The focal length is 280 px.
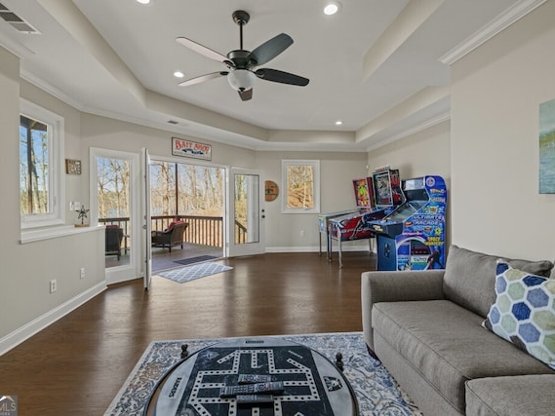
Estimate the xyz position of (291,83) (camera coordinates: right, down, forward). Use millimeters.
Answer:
(127, -1192, 2718)

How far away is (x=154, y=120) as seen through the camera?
184 inches

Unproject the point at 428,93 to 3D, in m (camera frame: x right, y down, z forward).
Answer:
(2.15, -1.64, 4.13)

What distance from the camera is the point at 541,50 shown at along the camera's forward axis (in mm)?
1988

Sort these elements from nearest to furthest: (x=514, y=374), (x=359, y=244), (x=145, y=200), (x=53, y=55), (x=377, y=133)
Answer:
(x=514, y=374) < (x=53, y=55) < (x=145, y=200) < (x=377, y=133) < (x=359, y=244)

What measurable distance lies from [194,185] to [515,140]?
340 inches

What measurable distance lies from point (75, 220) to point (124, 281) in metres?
1.22

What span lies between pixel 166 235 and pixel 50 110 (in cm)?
413

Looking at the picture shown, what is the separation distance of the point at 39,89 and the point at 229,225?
406cm

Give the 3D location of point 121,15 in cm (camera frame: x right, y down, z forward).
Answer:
(-138, -170, 245)

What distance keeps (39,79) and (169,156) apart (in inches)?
88.0

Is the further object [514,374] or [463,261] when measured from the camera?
[463,261]

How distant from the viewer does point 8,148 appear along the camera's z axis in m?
2.45

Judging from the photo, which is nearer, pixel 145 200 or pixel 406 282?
pixel 406 282

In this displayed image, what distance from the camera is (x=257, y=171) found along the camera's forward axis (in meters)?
6.79

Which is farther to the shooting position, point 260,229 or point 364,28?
point 260,229

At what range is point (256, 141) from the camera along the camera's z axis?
21.1 feet

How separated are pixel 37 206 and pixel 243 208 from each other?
3.97m

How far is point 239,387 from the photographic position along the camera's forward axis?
127cm

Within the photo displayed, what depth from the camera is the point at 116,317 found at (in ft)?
10.1

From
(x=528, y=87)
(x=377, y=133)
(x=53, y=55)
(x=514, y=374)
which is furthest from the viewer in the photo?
(x=377, y=133)

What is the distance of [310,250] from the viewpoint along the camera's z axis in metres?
7.23

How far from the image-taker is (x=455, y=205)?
2.89m
